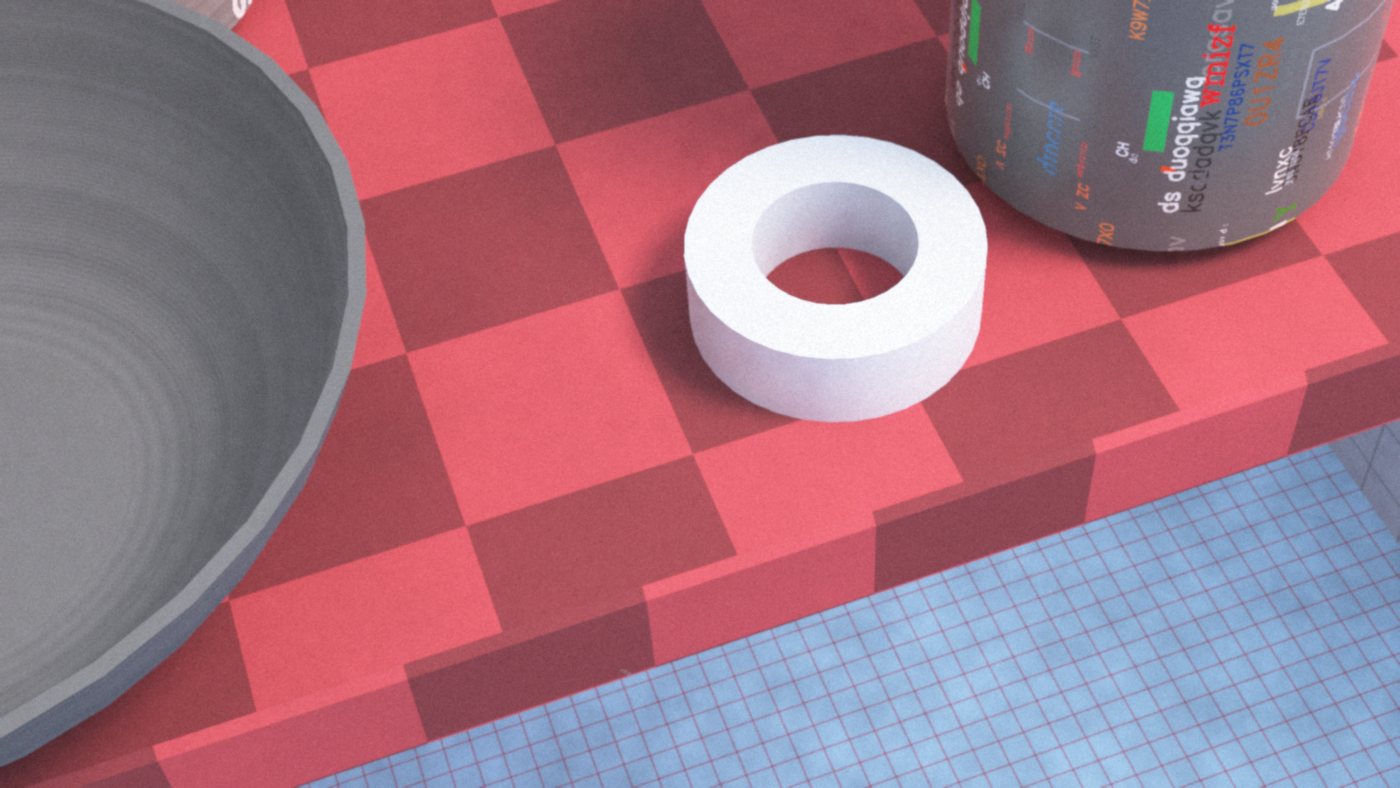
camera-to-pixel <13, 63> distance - 39.7 centimeters
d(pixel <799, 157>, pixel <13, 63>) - 15.6 centimeters
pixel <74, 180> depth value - 40.1 centimeters
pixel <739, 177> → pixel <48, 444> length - 14.2 centimeters
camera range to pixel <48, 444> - 38.2 centimeters
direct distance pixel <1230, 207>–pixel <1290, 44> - 4.0 centimeters
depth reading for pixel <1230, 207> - 38.7 centimeters
